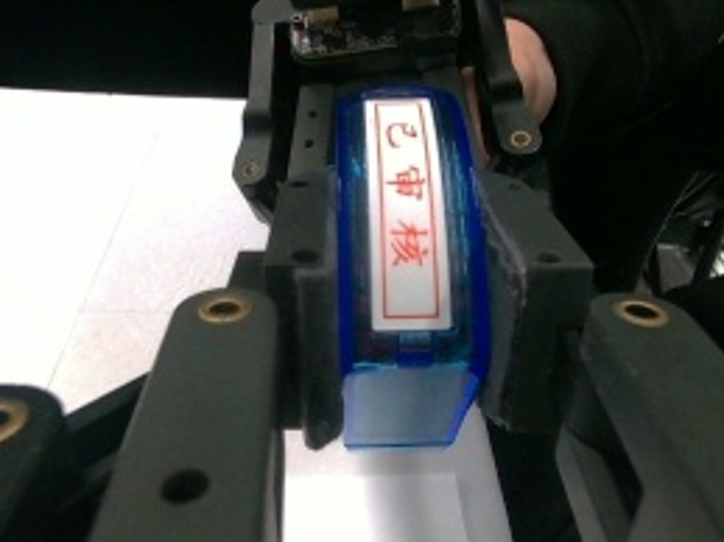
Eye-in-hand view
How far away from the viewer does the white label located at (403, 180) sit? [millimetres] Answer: 103 mm
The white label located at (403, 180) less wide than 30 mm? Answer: yes
